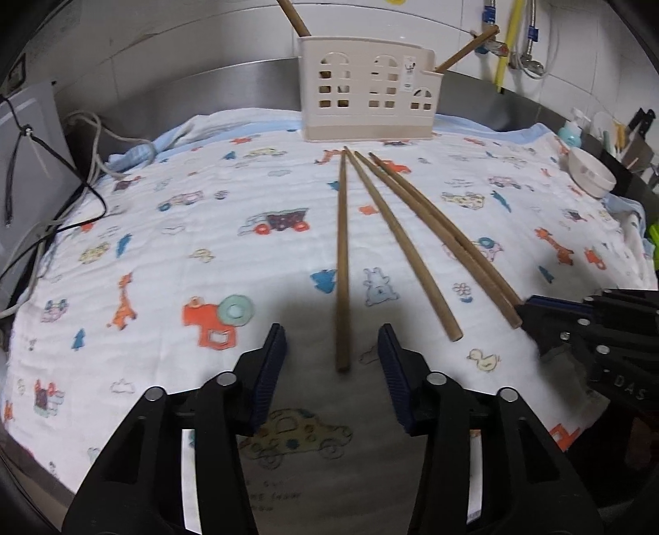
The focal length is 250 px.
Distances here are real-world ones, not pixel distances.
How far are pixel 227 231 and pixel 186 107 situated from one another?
1.013 feet

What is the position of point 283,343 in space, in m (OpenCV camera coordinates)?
(-0.022, 0.035, 0.112)

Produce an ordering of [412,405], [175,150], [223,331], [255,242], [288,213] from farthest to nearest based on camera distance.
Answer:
[175,150] > [288,213] > [255,242] > [223,331] > [412,405]

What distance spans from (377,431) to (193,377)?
9.4 cm

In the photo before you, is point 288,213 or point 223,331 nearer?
point 223,331

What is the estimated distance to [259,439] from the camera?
3.56 inches

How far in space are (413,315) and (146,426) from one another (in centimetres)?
13.5

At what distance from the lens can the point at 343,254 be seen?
166 mm

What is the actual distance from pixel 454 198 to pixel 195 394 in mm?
245

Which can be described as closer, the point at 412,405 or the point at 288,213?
the point at 412,405

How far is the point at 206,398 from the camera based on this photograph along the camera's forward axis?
0.06 metres

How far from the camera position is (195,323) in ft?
0.42

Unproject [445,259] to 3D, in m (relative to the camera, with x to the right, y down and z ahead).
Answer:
(0.079, -0.005, 0.165)

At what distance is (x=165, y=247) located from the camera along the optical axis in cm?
16.9

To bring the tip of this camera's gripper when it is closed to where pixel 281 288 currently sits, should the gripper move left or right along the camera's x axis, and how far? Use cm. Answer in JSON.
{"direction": "left", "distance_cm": 3.0}

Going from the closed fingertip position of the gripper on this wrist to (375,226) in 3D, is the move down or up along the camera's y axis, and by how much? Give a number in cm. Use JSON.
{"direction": "up", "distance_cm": 6.5}

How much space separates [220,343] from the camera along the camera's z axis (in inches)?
4.78

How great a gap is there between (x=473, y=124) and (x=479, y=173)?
28.4cm

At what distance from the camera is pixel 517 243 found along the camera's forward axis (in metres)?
0.18

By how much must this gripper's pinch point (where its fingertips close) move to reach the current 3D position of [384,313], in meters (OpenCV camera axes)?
(0.029, -0.009, 0.007)

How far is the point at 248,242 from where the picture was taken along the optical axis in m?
0.17

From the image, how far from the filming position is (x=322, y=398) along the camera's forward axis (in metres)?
0.11

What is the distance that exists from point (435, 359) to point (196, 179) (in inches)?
10.87

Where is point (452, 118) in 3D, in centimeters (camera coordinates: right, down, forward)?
(24.6, -30.3, 41.4)

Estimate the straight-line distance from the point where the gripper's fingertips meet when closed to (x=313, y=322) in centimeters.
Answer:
1.1

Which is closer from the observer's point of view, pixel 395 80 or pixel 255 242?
pixel 255 242

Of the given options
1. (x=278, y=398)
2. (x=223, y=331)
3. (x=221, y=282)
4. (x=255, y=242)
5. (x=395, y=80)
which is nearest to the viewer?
(x=278, y=398)
